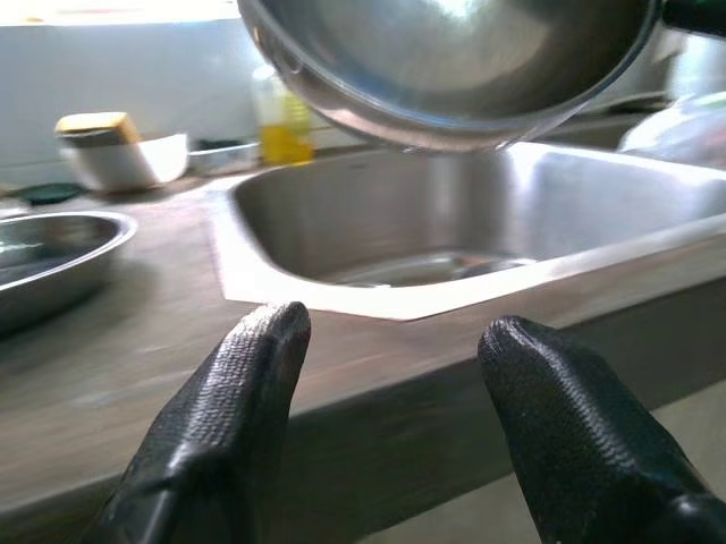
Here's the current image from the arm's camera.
Estimate the distance from the camera to pixel <372, 22>. Measure in millimeters. Digits only.
Answer: 192
what is distance of pixel <327, 159> to the camera
Measure in millimeters. Digits only.
Answer: 656
Tell me by how much pixel <152, 342> is farther from the camera than pixel <20, 468>. Measure in millimeters. Digits only.
Answer: 67
How much distance separates the camera from pixel <571, 385>? Measure in millimeters. Digits only.
Answer: 71
